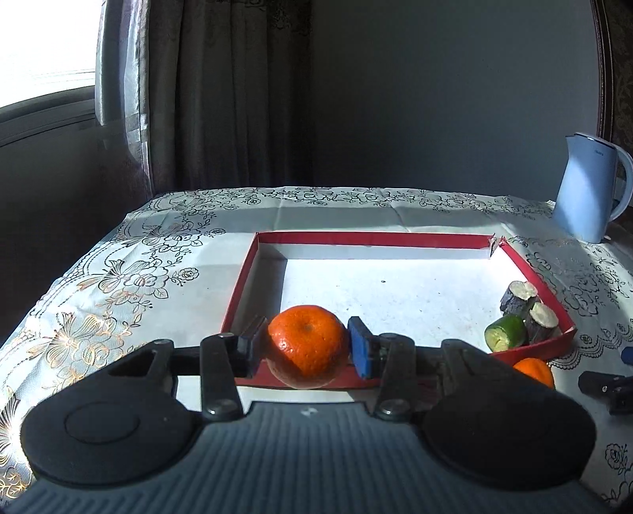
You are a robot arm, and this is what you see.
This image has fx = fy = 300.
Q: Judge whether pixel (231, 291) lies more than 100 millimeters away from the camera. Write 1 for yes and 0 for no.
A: 1
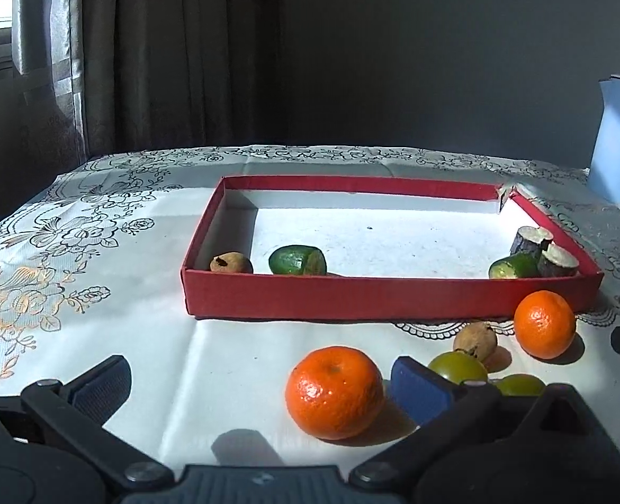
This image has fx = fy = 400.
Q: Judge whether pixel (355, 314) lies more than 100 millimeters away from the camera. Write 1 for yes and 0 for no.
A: 1
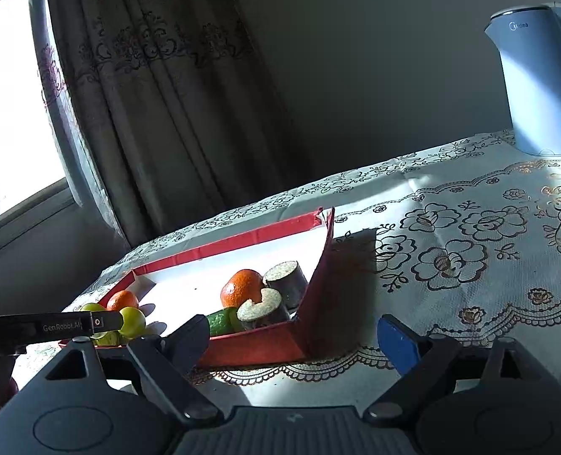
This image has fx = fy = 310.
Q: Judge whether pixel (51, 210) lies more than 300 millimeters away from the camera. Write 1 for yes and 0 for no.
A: 1
